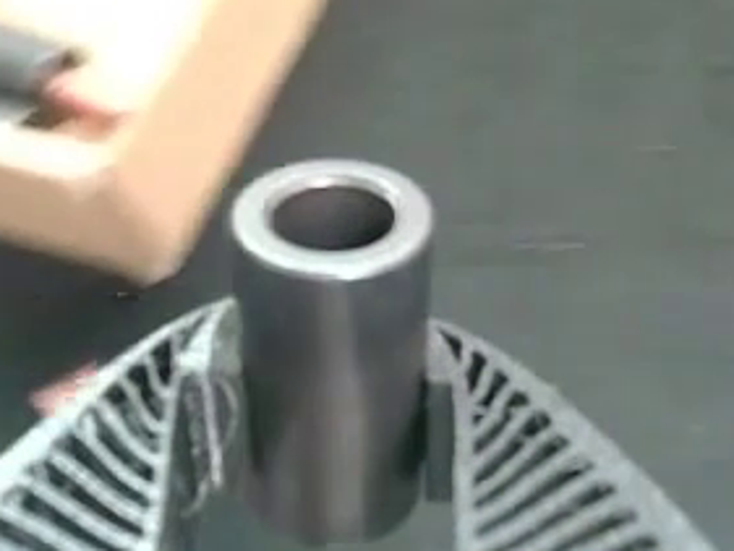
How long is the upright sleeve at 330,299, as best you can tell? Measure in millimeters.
42
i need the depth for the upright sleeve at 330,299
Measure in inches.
4
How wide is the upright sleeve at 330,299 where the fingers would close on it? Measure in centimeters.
2
